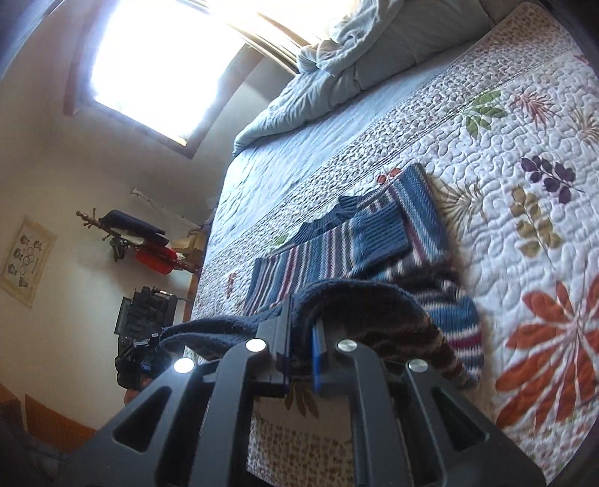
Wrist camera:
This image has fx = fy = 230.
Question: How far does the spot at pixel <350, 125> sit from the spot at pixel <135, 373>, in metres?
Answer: around 0.810 m

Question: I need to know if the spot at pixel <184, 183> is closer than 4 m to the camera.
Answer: yes

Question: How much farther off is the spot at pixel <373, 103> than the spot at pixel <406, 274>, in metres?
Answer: around 0.277 m

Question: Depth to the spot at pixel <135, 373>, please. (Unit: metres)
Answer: around 0.300 m

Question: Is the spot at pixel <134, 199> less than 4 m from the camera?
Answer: yes

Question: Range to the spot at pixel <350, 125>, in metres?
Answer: around 0.599 m

